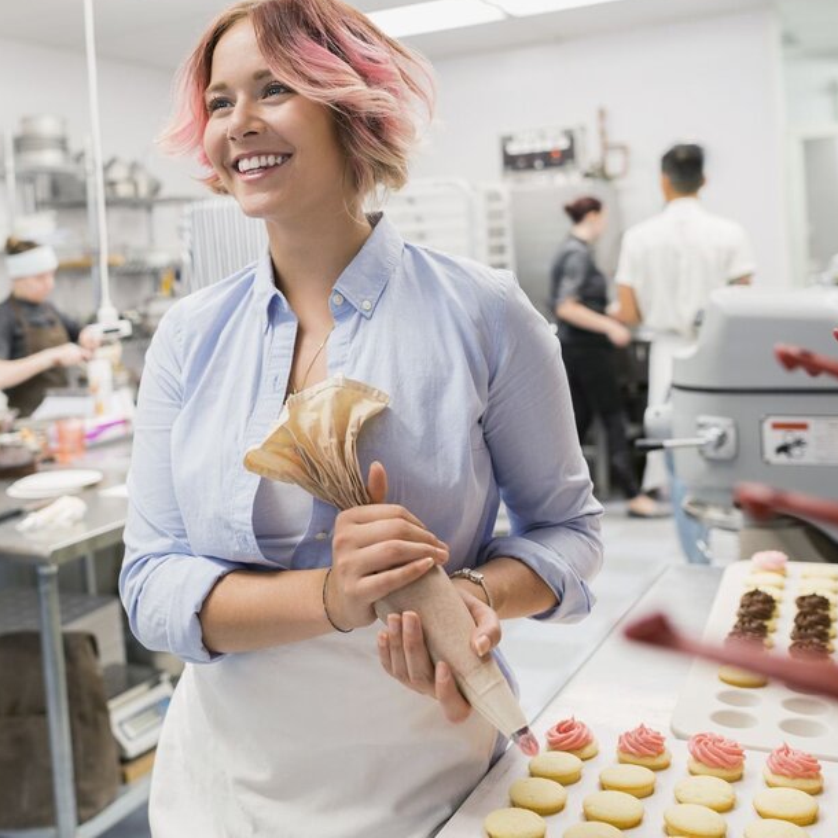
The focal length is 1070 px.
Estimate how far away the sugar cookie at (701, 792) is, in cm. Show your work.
Edges: (675, 785), (736, 800)
Real size ≈ 6.3 cm
Apparent size = √((736 - 675)² + (800 - 785)²) = 63 px
Distance = focal length · real size / apparent size = 1070 · 6.3 / 63 = 107.0 cm
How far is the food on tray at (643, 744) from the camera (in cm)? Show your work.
Edges: (616, 753), (669, 753)
Real size ≈ 5.7 cm
Apparent size = 669 - 616 = 53 px
Distance = focal length · real size / apparent size = 1070 · 5.7 / 53 = 115.1 cm
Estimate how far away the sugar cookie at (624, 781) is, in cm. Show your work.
Edges: (599, 773), (655, 787)
Real size ≈ 5.9 cm
Apparent size = √((655 - 599)² + (787 - 773)²) = 58 px
Distance = focal length · real size / apparent size = 1070 · 5.9 / 58 = 108.8 cm
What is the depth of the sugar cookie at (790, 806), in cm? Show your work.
Edges: (754, 798), (819, 812)
Real size ≈ 6.4 cm
Apparent size = √((819 - 754)² + (812 - 798)²) = 66 px
Distance = focal length · real size / apparent size = 1070 · 6.4 / 66 = 103.8 cm
